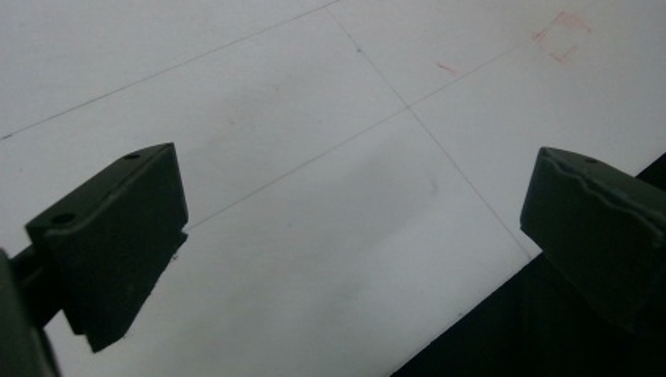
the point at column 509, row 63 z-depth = 8.8 inches
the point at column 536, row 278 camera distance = 6.9 inches
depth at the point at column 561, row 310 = 6.7 inches
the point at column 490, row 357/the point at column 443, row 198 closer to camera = the point at column 490, row 357
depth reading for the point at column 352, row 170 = 7.3 inches
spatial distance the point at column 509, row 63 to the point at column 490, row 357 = 7.1 inches
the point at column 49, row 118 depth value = 7.0 inches
